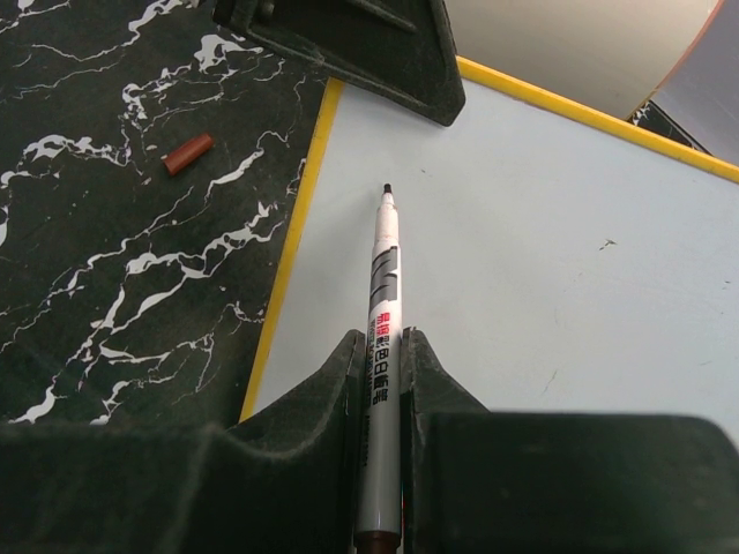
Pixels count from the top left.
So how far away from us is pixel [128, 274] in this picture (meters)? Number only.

0.363

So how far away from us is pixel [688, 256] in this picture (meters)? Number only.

0.228

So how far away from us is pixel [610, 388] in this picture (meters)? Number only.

0.279

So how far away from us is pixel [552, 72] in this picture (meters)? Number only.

0.315

